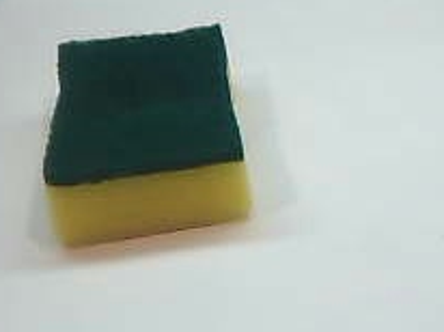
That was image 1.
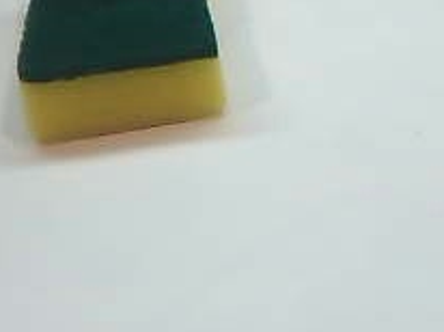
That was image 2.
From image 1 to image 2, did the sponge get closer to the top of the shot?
yes
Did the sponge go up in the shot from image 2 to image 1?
no
